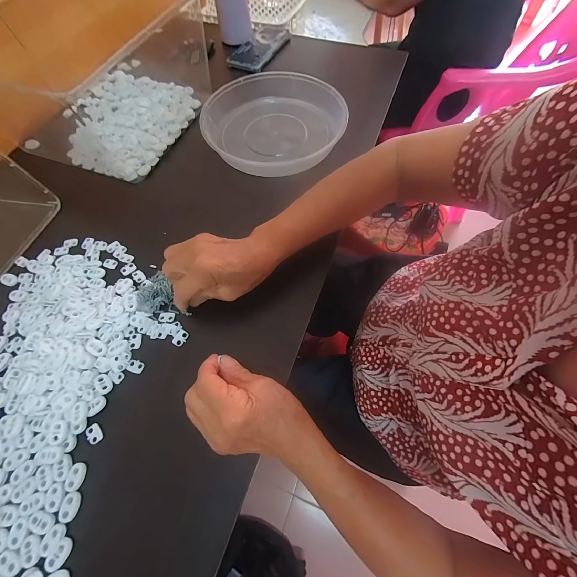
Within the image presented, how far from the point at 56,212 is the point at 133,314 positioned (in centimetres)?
23.7

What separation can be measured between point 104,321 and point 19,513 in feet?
0.599

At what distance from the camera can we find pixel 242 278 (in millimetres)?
274

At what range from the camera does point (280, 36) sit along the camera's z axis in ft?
1.913

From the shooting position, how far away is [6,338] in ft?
1.035

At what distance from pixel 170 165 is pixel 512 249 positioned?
488mm

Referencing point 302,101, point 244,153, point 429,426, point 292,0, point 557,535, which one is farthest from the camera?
point 292,0

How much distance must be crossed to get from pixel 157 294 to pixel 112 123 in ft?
1.198

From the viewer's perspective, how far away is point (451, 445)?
0.226m

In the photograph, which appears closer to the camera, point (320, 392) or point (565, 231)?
point (565, 231)

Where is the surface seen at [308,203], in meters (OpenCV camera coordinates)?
(0.023, -0.096, 0.297)

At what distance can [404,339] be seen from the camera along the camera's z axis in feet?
1.058

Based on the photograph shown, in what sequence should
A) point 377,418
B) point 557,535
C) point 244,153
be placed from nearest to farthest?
point 557,535, point 377,418, point 244,153

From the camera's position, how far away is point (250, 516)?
31.84 inches

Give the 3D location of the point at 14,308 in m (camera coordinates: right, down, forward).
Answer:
(-0.344, 0.026, 0.330)

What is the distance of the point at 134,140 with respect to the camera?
0.446m

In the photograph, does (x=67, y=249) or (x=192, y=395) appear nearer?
(x=192, y=395)

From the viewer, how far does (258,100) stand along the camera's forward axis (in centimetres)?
48.8

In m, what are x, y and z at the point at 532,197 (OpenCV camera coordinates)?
(0.181, -0.068, 0.195)

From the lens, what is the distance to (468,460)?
0.212 m

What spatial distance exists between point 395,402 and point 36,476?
15.20 inches

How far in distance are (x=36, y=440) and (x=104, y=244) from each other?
240 millimetres

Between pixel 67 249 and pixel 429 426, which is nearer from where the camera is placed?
pixel 429 426
